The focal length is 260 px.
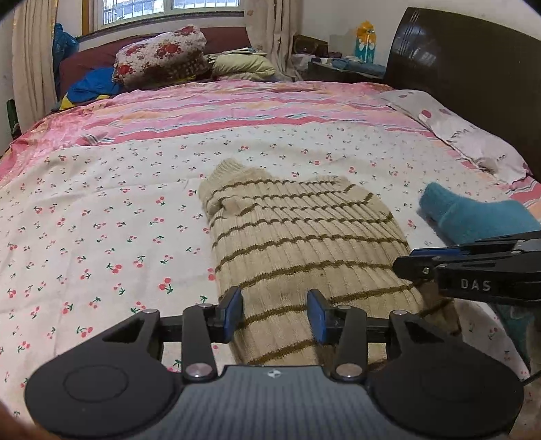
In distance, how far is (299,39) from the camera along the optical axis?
1.72 meters

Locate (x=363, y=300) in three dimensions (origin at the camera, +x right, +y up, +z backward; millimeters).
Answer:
(62, -53, -158)

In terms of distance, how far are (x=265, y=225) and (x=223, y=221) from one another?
0.04 metres

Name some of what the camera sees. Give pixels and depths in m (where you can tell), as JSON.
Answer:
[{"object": "dark headboard", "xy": [477, 72]}, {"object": "cherry-print bedsheet", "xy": [100, 210], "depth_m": 0.296}]

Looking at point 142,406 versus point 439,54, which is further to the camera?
point 439,54

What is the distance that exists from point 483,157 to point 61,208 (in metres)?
1.04

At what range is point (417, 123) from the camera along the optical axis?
30.65 inches

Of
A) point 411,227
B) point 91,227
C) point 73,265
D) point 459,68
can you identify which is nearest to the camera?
point 73,265

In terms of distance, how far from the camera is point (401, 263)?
182mm

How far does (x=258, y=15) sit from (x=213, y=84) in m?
1.19

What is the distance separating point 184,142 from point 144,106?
363 millimetres

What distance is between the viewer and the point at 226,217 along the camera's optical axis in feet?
0.76

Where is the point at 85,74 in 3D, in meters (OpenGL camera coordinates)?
(-1.383, 1.116, -1.301)

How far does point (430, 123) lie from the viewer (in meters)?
0.75

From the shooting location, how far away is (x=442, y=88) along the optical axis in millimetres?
943

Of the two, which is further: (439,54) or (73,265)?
(439,54)

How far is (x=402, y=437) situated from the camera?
1.27 inches

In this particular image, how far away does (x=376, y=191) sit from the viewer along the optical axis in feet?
1.25
